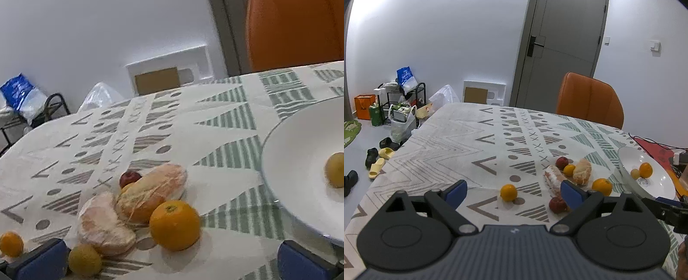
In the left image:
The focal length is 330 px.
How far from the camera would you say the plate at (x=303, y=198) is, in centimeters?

23.2 centimeters

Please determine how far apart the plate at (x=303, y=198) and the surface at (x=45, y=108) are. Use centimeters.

184.7 centimeters

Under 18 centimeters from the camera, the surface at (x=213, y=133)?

No

